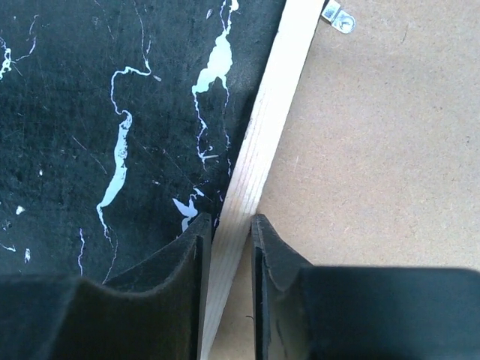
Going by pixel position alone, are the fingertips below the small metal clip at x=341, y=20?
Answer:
Yes.
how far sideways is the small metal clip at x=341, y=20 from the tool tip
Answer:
Probably 2.0 in to the right.
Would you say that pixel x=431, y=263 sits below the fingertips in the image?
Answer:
Yes.
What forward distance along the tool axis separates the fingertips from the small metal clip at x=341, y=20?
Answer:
Close to 2.4 in.
